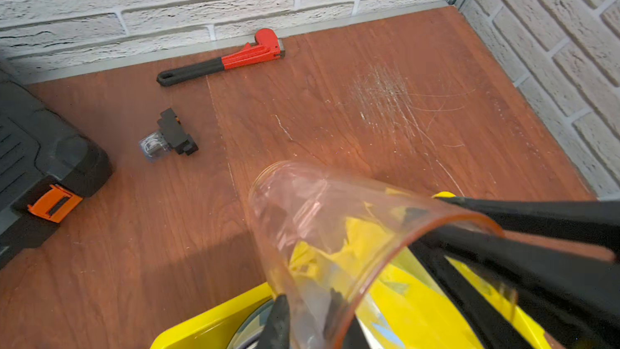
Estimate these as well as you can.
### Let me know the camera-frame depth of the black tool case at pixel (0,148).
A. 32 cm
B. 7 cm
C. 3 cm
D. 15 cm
A. 32 cm

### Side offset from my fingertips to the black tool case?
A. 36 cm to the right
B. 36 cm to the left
B. 36 cm to the left

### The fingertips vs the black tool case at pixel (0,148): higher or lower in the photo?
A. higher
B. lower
B. lower

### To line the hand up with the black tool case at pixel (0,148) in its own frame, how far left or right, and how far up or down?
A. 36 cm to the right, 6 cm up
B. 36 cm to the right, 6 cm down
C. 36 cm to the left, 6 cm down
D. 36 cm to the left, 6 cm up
C. 36 cm to the left, 6 cm down

